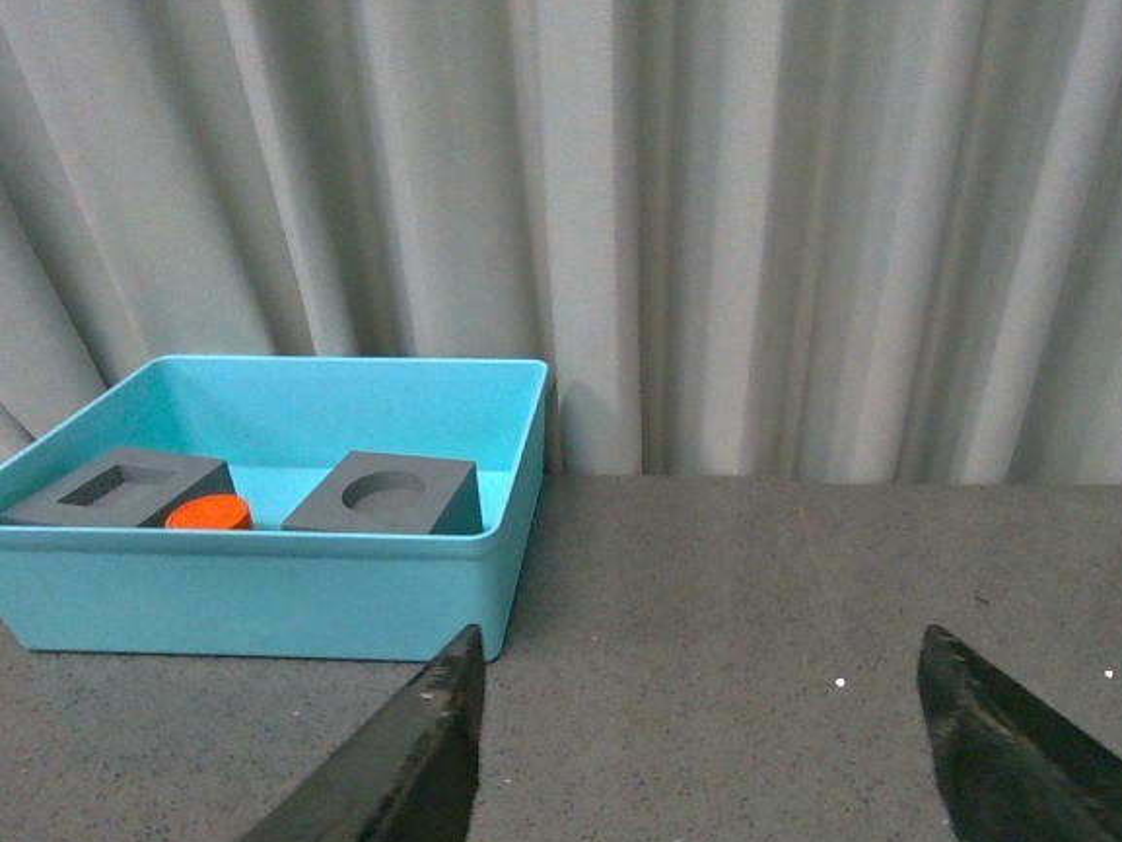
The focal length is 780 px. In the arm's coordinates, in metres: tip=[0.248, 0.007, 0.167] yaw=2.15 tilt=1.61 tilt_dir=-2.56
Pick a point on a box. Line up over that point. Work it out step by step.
Box: at (255, 599)
Going straight down, the gripper lands: below the picture
Gap right in the picture ≈ -0.225 m
Gap up in the picture ≈ 0.275 m
Picture right, in the arm's axes = (cos(yaw), sin(yaw)) = (cos(2.15), sin(2.15)) = (-0.547, 0.837)
Picture up, in the arm's axes = (-sin(yaw), cos(yaw)) = (-0.837, -0.547)
Move = gap right × picture right + gap up × picture up = -0.225 × (-0.547, 0.837) + 0.275 × (-0.837, -0.547) = (-0.107, -0.339) m
Goal = tip + move = (0.248, 0.007) + (-0.107, -0.339) = (0.141, -0.332) m
Distance to move = √((-0.107)² + (-0.339)²) = 0.355 m
Lined up to begin with (within 0.02 m)? 0.355 ≥ 0.02, so no
